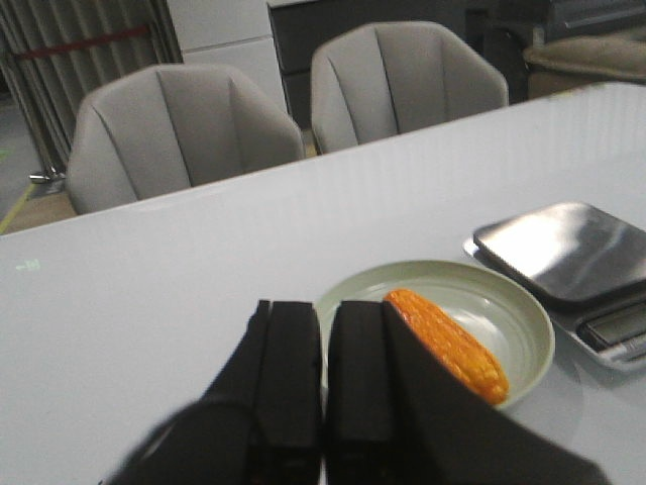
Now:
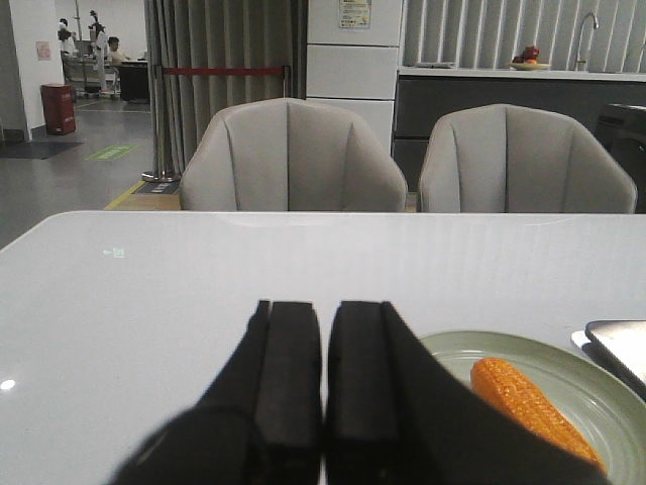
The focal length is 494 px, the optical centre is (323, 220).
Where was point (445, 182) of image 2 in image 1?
[336, 117]
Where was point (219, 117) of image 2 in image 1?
[87, 105]
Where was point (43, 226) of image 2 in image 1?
out of view
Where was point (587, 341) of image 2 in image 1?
[477, 248]
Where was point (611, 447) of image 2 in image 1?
[507, 337]
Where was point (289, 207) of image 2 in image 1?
[191, 180]
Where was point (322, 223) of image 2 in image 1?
[224, 192]
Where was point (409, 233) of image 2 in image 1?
[310, 181]
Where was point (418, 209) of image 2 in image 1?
[316, 149]
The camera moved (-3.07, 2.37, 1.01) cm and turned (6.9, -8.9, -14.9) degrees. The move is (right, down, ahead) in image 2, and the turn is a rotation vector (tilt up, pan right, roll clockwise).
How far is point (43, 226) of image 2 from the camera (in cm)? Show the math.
Same point in image 1: out of view, so can't triangulate
Depth by eye ≈ 74.7 cm
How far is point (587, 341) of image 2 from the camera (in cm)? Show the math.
Same point in image 1: (477, 248)
Lens distortion: small
Corrected for the turn = (477, 248) rotated by (-6.9, 8.9, 14.9) degrees = (548, 364)
Disparity in x = 548 − 587 = -39 px
Pixels from centre = 548 − 323 = 225 px
Depth = (focal length × move right − pixels from centre × move ahead) ÷ disparity = (494 × (-3.07) − 225 × 1.01) ÷ (-39) = (-1516.58 − 227.25) ÷ (-39) = -1743.83 ÷ (-39) = 44.7 cm
